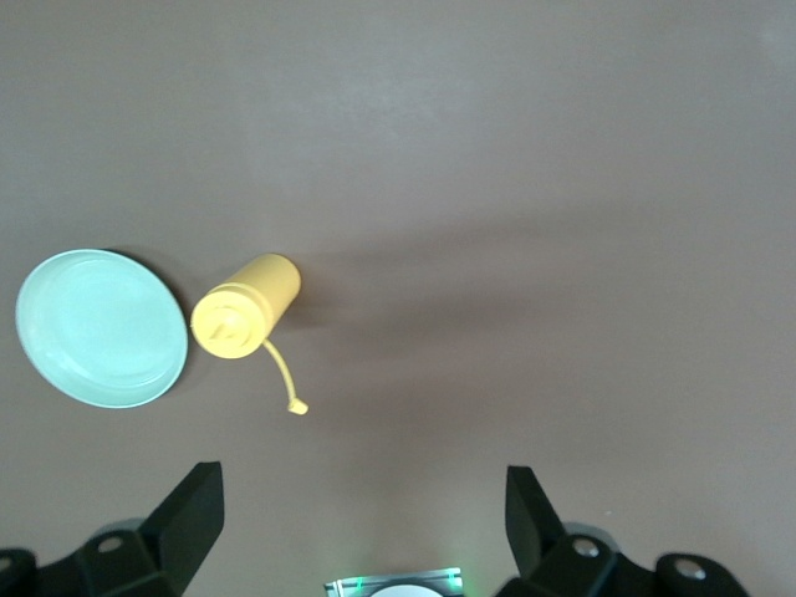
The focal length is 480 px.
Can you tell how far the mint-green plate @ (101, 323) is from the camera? Approximately 57.9 cm.
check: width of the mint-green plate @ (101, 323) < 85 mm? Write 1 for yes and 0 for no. 0
